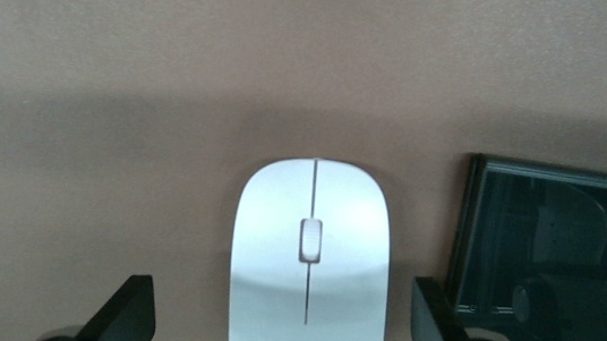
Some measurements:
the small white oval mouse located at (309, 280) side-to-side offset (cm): right 1.0
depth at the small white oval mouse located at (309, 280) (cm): 15.2
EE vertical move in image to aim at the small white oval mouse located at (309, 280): up
